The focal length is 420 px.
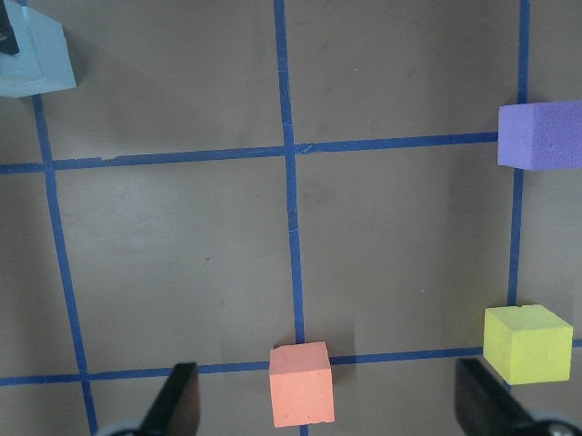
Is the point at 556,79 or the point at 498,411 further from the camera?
the point at 556,79

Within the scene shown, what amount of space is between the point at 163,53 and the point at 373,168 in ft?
0.771

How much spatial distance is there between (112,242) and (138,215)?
0.041 metres

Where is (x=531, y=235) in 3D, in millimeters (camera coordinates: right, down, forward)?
(255, 19, 452)

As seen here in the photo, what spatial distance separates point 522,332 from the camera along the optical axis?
409mm

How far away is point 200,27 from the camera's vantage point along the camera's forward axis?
1.320 feet

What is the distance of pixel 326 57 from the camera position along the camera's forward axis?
0.410 meters

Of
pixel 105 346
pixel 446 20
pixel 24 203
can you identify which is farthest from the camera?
pixel 105 346

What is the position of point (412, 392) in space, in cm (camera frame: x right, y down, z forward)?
(13.8, 20.2, 48.7)

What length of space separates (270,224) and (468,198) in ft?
0.686

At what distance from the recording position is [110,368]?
473mm

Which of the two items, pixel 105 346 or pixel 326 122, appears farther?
pixel 105 346

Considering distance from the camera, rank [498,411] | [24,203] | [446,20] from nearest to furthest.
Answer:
[498,411] < [446,20] < [24,203]

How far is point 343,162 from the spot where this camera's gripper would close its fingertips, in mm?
297

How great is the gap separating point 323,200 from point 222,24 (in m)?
0.197

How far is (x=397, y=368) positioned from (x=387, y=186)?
8.23 inches

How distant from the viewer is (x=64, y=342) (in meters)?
0.465

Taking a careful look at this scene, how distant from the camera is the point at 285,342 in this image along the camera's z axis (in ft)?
1.547

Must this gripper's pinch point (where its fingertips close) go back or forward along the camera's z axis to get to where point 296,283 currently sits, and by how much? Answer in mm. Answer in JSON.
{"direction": "forward", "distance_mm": 297}

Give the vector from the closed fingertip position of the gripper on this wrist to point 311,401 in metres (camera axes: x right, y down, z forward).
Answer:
(0.006, 0.124, 0.256)

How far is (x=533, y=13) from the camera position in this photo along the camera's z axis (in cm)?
40.6

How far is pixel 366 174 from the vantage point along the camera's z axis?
43.5 cm

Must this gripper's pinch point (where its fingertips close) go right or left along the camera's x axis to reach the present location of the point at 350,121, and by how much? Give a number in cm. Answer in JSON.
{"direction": "right", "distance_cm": 4.6}

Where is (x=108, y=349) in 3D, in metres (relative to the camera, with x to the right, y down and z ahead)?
(-0.204, 0.146, 0.468)

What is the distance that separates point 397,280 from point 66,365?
379mm

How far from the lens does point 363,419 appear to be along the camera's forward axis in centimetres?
49.3

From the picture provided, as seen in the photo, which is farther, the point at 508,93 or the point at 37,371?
the point at 37,371
